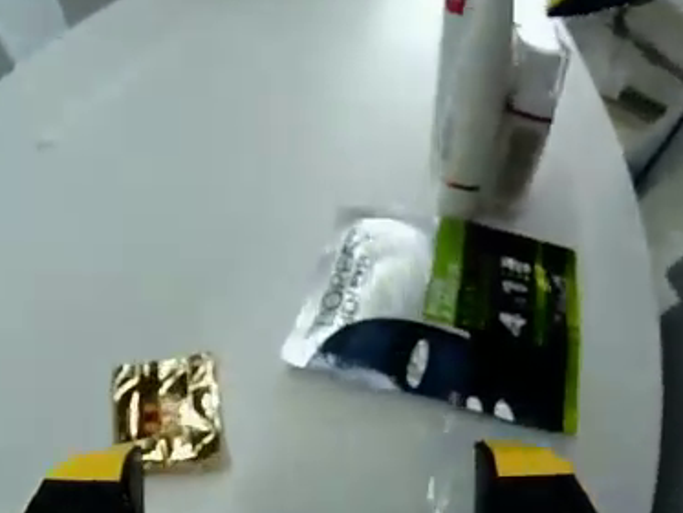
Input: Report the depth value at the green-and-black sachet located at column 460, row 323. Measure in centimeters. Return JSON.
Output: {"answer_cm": 19.7}
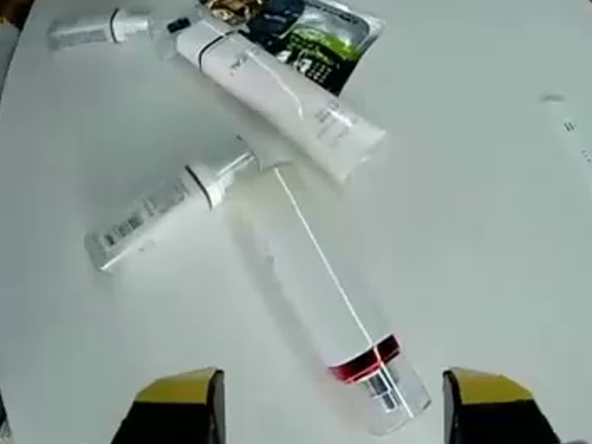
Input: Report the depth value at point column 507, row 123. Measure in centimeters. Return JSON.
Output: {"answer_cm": 29.3}
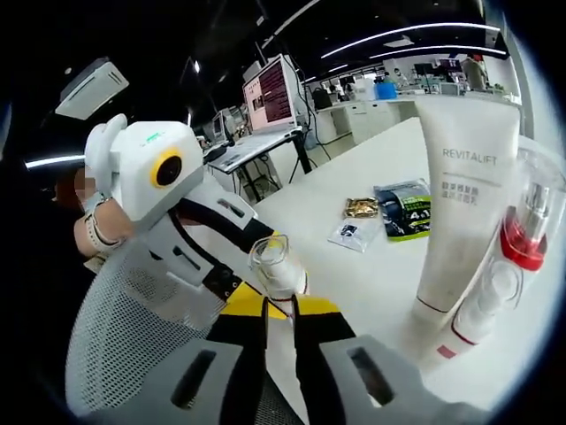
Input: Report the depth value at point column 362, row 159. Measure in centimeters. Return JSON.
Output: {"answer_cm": 49.1}
